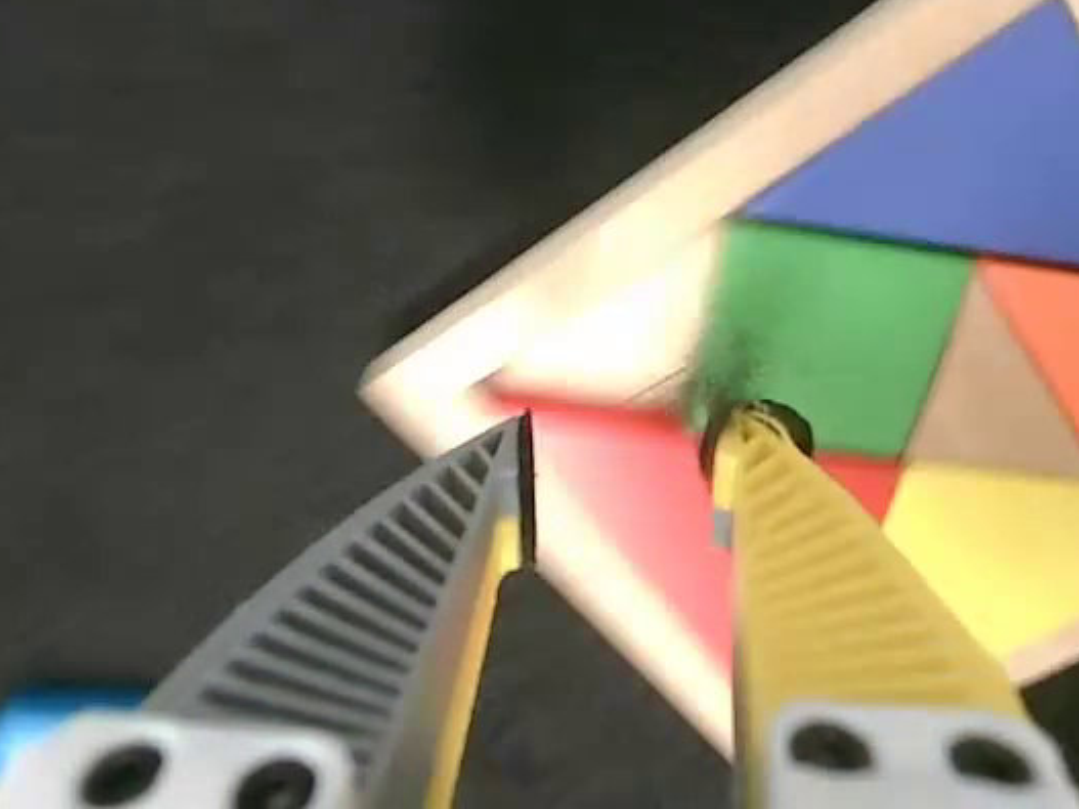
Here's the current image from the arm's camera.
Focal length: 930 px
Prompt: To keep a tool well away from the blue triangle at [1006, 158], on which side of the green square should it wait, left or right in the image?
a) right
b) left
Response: b)

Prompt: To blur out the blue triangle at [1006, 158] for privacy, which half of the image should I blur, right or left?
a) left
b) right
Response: b)

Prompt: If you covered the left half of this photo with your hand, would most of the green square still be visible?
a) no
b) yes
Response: b)

